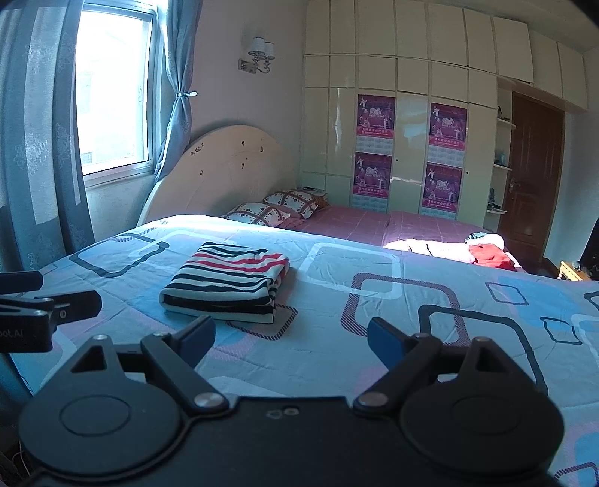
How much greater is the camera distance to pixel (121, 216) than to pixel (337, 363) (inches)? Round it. 31 in
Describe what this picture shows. A sunlit bedroom with a patterned blue cover and a striped cloth in front of a dark gripper, with a curved headboard, pillows, tall cream cabinets and a brown door behind.
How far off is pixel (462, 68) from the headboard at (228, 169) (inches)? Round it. 100 in
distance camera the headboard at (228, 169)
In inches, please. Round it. 71 in
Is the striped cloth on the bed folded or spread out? The striped cloth is folded.
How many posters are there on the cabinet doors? There are four posters on the cabinet doors.
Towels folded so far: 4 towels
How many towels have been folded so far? 4 towels
